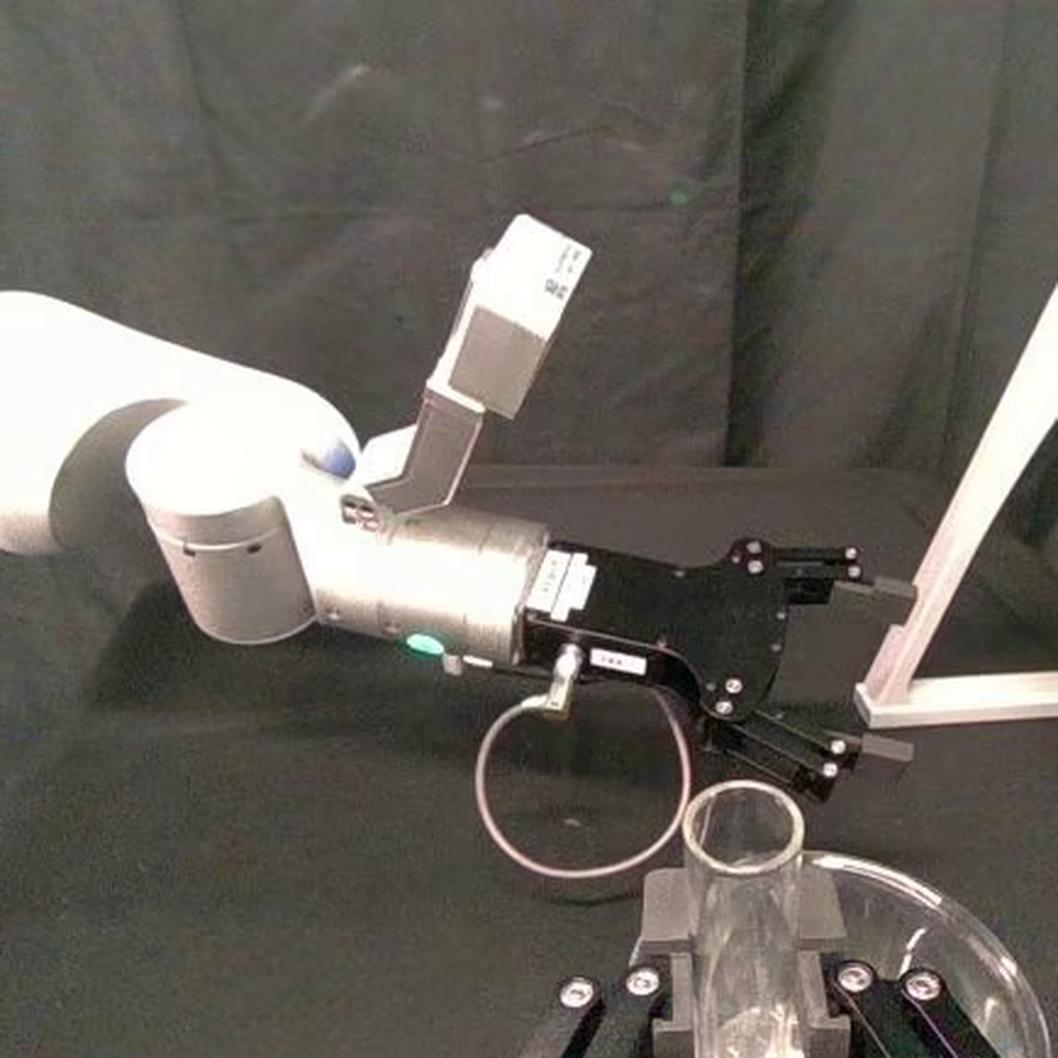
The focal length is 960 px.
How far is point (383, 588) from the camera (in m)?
0.352
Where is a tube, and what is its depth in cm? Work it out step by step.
Pixel: (742, 822)
Opposite edges: (693, 937), (795, 937)
Apparent size = 795 - 693 = 102 px
Actual size ≈ 1.5 cm
Depth = focal length * actual size / apparent size = 960 * 1.5 / 102 = 14.1 cm
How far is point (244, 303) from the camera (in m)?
0.723
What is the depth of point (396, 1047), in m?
0.330
